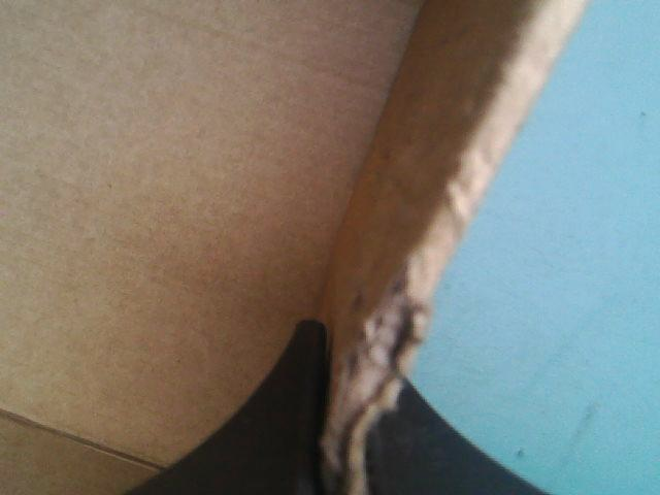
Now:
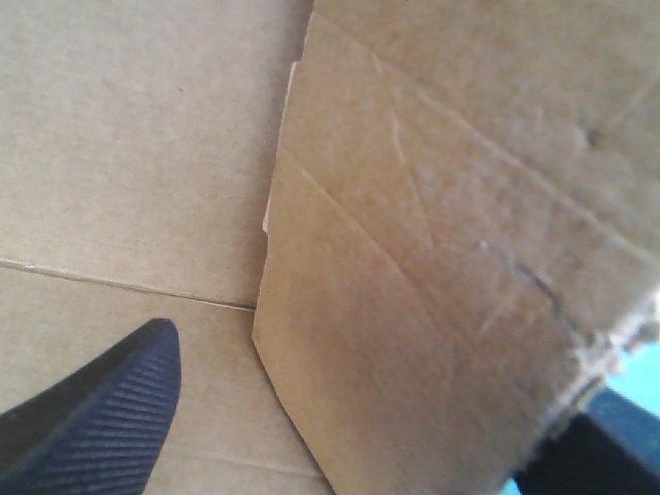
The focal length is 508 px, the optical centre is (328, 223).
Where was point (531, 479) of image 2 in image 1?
on the gripper
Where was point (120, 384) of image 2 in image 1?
on the gripper
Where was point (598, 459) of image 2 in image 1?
on the gripper
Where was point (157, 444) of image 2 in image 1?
on the gripper
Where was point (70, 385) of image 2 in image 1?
on the gripper
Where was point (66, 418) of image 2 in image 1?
on the gripper
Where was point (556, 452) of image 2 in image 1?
on the gripper
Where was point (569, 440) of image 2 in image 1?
on the gripper
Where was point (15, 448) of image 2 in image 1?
on the gripper
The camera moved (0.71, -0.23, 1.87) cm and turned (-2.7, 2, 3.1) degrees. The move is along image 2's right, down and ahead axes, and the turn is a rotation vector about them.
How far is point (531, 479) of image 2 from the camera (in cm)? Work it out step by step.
Match in image 1: it moves with the camera, so can't triangulate
Depth ≈ 9.9 cm
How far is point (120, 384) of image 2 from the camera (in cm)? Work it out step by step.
Match in image 1: it moves with the camera, so can't triangulate
Depth ≈ 9.1 cm
